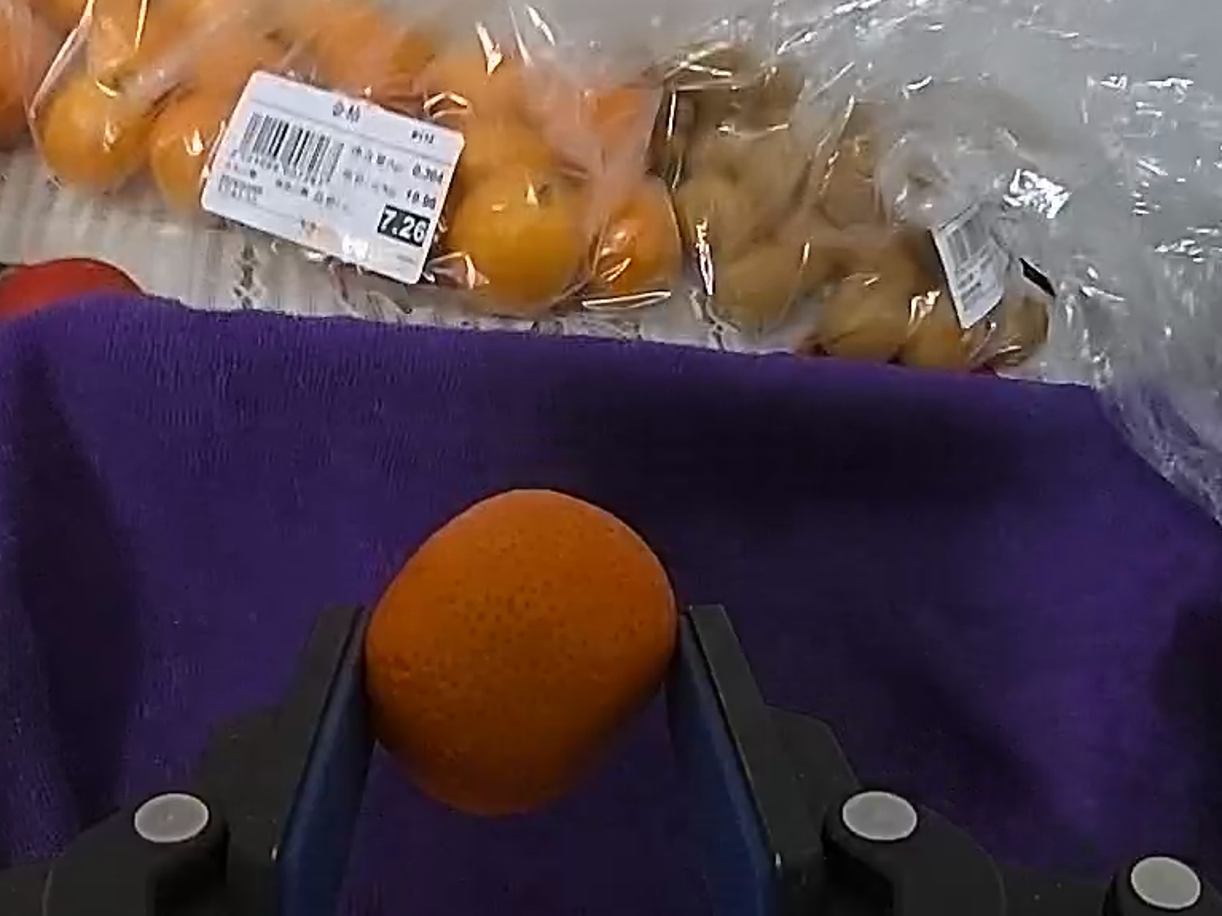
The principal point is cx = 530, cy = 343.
### Report x, y, z in cm for the price label, relative to the camera, with axes x forward, y right, z down.
22.9, -4.2, -5.8

